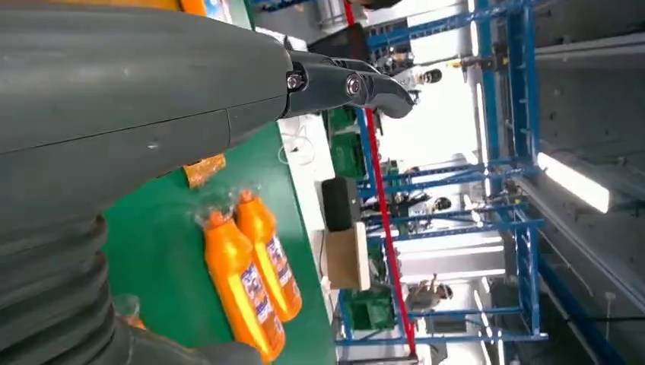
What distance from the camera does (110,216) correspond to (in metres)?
0.389

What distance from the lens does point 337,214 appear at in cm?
127.2
